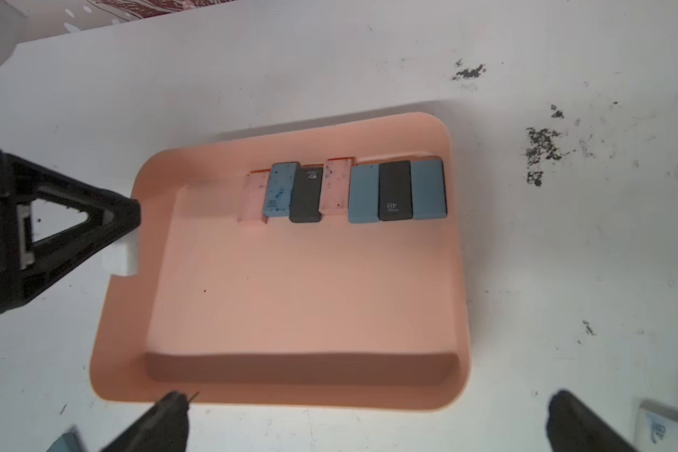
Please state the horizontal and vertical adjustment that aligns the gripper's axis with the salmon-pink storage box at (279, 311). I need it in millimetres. Move the gripper 71 millimetres left and 110 millimetres down.
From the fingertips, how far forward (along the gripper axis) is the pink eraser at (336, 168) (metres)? Around 0.225 metres to go.
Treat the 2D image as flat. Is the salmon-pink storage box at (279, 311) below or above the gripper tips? In the 2D image, the salmon-pink storage box at (279, 311) is above the gripper tips.
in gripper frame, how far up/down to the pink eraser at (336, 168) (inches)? The up/down offset of the pink eraser at (336, 168) from the tool axis, in the end effector's frame, is 0.9 inches down.
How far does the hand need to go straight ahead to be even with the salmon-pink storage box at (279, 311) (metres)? I'd say 0.157 metres.
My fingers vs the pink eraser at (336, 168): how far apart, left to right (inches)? About 1.1 inches left, I think.
